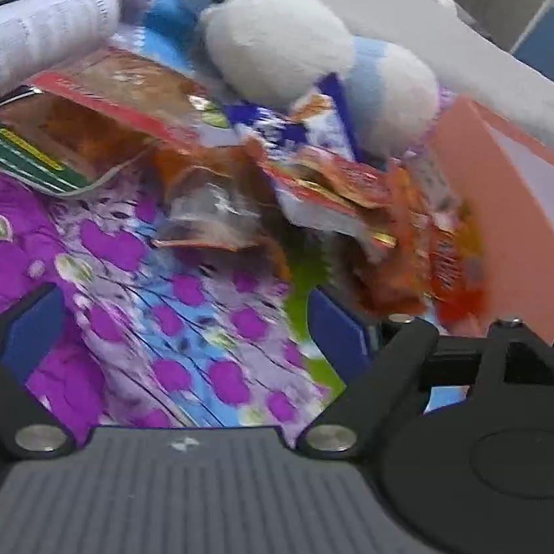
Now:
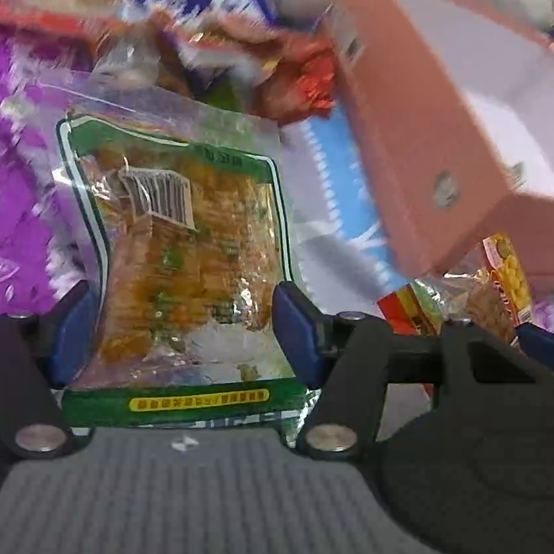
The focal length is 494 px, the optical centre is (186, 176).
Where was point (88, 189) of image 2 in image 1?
out of view
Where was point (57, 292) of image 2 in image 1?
hidden
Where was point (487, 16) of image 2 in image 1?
out of view
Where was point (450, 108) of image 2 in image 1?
out of view
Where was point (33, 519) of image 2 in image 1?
on the gripper
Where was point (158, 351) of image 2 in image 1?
out of view
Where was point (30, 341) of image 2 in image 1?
on the gripper
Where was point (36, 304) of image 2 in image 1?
out of view
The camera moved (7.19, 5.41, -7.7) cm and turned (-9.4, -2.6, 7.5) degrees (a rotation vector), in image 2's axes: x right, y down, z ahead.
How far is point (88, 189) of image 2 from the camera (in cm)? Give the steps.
Same point in image 1: out of view, so can't triangulate
Depth ~ 15.6 cm
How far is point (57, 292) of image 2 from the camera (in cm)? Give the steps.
Same point in image 1: hidden, so can't triangulate
Depth ~ 24.9 cm
